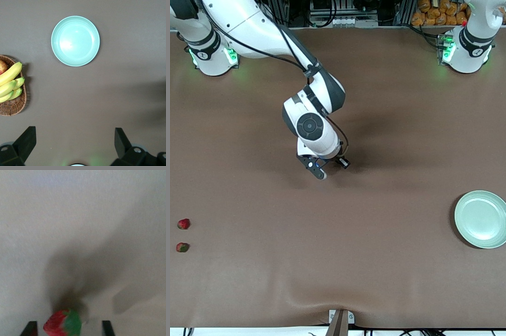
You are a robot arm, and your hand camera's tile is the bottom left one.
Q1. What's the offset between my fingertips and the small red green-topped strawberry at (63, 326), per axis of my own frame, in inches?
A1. 0.2 inches left, 0.3 inches up, 0.5 inches back

